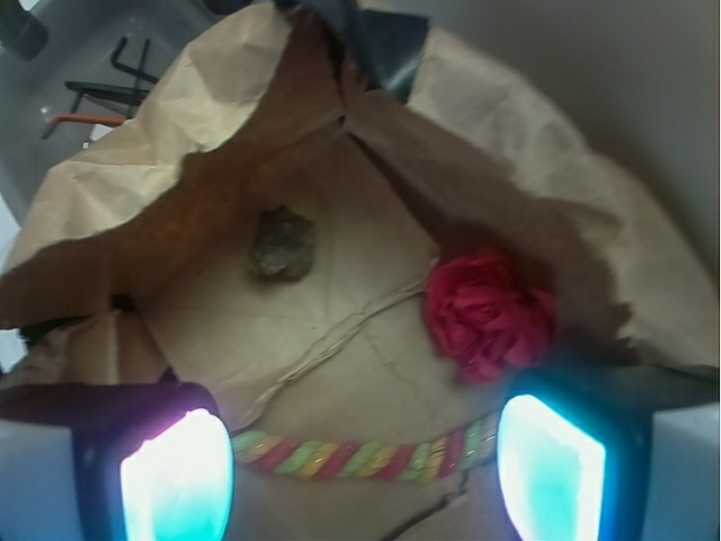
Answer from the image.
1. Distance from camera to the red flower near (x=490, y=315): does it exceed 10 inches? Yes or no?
no
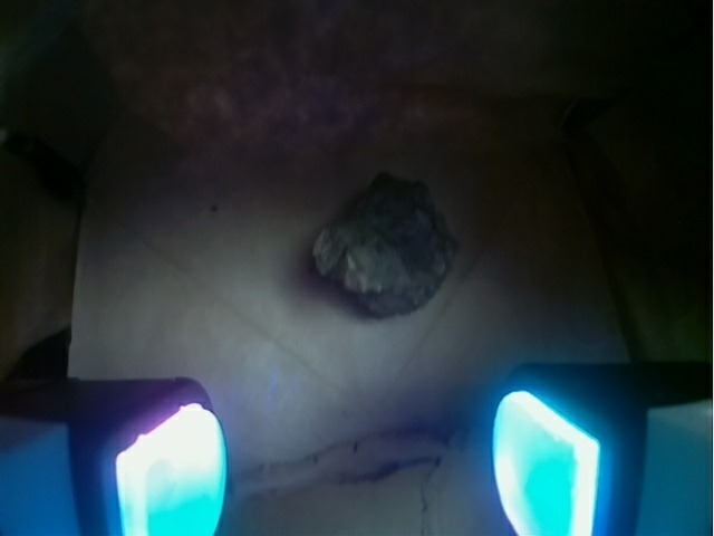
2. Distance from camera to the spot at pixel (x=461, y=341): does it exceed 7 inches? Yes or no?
no
